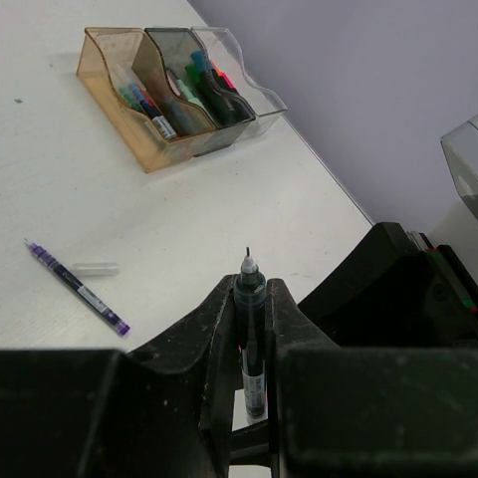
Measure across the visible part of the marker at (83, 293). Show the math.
Actual size ≈ 12.2 cm
Opposite edges: (26, 240), (126, 332)
Size in pixels = sqrt((126 - 26)^2 + (332 - 240)^2) = 136 px
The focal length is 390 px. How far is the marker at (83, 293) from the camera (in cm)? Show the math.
Distance = focal length * actual size / size in pixels = 390 * 12.2 / 136 = 35.0 cm
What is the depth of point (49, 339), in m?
0.325
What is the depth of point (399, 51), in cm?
60.2
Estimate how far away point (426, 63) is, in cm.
59.1
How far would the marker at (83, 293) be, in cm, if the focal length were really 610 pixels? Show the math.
Distance = focal length * actual size / size in pixels = 610 * 12.2 / 136 = 54.7 cm
